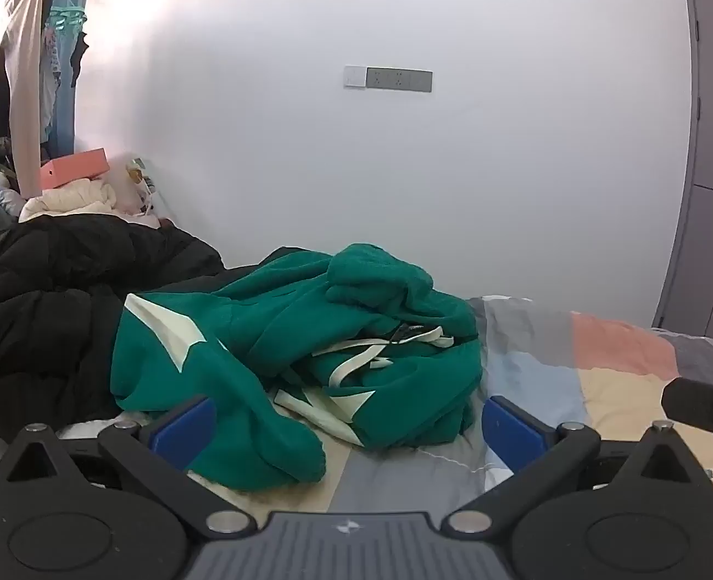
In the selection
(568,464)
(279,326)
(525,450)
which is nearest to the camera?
(568,464)

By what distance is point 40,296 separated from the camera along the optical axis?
0.43 m

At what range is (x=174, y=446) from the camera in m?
0.10

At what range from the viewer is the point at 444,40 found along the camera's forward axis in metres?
1.45

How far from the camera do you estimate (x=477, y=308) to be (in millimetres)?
710

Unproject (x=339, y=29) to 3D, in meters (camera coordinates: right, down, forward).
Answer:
(-0.069, -1.094, 1.480)

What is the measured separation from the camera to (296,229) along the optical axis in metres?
1.78

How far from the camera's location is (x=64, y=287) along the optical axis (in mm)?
512

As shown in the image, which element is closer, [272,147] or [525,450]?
[525,450]

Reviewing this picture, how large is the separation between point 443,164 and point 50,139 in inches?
73.81

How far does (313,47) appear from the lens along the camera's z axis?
1.52m

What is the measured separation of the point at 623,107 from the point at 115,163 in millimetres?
2393

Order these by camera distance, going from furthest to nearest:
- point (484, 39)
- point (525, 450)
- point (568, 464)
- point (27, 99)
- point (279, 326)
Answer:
1. point (484, 39)
2. point (27, 99)
3. point (279, 326)
4. point (525, 450)
5. point (568, 464)

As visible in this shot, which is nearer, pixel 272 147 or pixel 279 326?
pixel 279 326

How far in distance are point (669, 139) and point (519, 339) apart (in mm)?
1613

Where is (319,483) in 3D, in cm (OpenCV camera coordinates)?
(-3.8, 19.6, 38.5)

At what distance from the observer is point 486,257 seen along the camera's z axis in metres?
1.71

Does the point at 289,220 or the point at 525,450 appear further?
the point at 289,220

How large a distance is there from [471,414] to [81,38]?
6.844 feet

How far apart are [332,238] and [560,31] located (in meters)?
1.39

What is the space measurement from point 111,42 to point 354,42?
4.254ft

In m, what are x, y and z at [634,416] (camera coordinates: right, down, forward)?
(0.399, 0.176, 0.472)

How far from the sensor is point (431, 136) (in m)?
1.58
